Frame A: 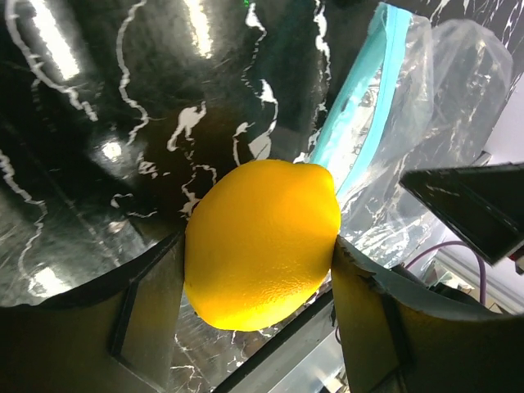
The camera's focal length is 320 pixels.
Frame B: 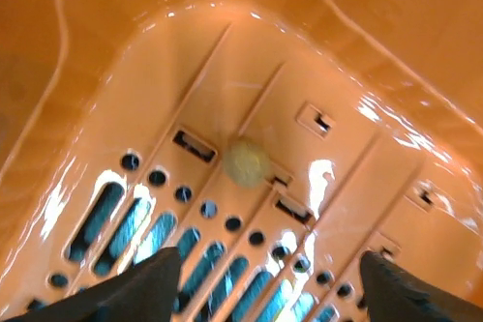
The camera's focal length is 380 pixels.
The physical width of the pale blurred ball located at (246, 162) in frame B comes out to 2.6 cm.
